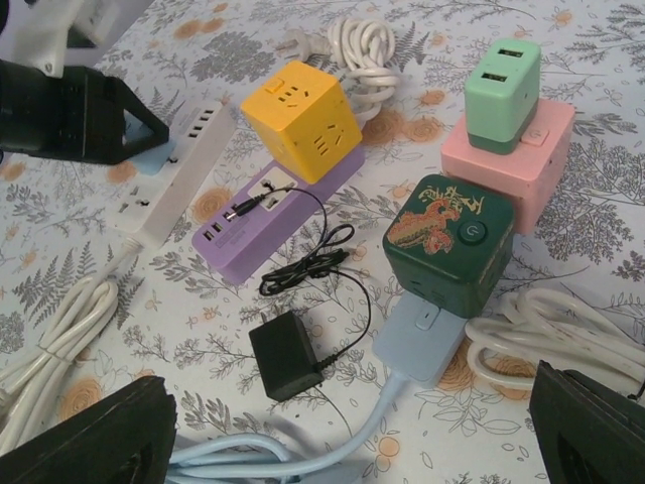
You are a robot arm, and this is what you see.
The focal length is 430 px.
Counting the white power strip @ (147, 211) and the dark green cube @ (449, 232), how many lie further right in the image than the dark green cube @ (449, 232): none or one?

none

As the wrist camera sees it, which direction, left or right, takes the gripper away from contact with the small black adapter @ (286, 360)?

right

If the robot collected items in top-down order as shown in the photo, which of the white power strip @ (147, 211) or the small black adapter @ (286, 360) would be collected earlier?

the white power strip

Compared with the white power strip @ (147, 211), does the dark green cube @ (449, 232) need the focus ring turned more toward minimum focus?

yes

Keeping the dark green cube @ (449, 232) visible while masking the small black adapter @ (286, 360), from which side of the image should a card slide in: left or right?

left

